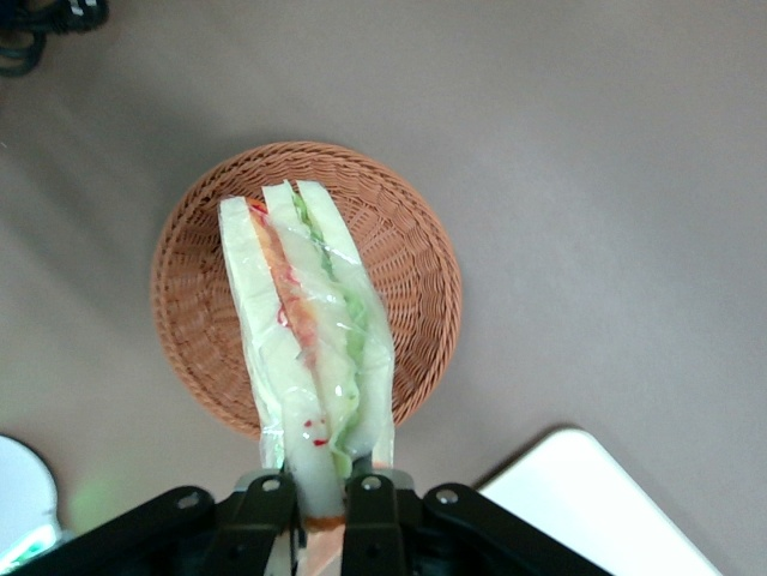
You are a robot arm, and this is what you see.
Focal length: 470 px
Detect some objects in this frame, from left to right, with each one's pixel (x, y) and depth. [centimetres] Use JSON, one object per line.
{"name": "brown wicker basket", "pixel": [406, 253], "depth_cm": 46.2}
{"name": "white rectangular board", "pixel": [568, 487], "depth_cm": 50.8}

